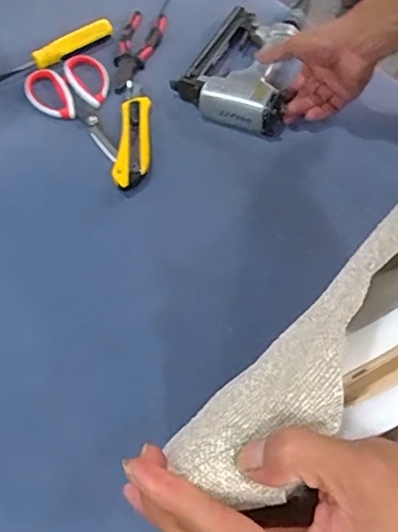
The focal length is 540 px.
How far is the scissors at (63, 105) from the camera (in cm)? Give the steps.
Opposite edges: (23, 86), (117, 151)
Actual size across the line of sight: about 14.1 cm
Apparent size = sqrt((117 - 23)^2 + (151 - 86)^2) = 114 px
Depth = focal length * actual size / apparent size = 540 * 14.1 / 114 = 66.8 cm
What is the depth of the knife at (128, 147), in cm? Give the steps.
Opposite edges: (140, 91), (126, 191)
Actual size across the line of sight: about 11.6 cm
Apparent size = sqrt((140 - 126)^2 + (191 - 91)^2) = 101 px
Depth = focal length * actual size / apparent size = 540 * 11.6 / 101 = 62.0 cm
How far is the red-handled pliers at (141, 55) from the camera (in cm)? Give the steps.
Opposite edges: (165, 14), (114, 90)
Actual size across the line of sight: about 12.2 cm
Apparent size = sqrt((165 - 114)^2 + (90 - 14)^2) = 92 px
Depth = focal length * actual size / apparent size = 540 * 12.2 / 92 = 71.6 cm
